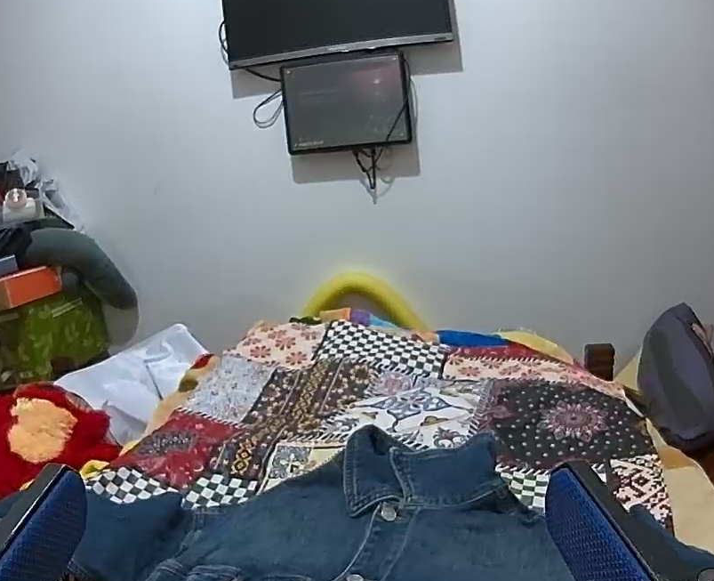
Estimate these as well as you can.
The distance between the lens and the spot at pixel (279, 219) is 187cm.
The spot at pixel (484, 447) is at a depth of 60cm.
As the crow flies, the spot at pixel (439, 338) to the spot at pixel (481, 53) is 102cm.
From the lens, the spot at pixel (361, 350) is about 103cm away.
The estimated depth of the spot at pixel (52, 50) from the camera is 183cm.
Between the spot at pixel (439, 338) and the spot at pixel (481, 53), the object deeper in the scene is the spot at pixel (481, 53).
